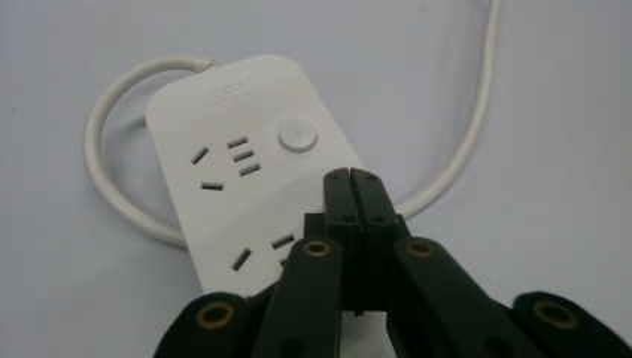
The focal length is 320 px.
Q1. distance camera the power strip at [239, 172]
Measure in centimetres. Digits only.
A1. 11.7

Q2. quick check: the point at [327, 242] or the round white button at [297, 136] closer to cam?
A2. point at [327, 242]

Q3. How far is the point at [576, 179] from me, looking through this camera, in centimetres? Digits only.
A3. 16.7

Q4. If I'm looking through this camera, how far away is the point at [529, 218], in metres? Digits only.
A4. 0.155

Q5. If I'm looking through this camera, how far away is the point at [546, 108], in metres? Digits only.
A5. 0.191

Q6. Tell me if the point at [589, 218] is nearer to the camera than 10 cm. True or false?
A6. False.

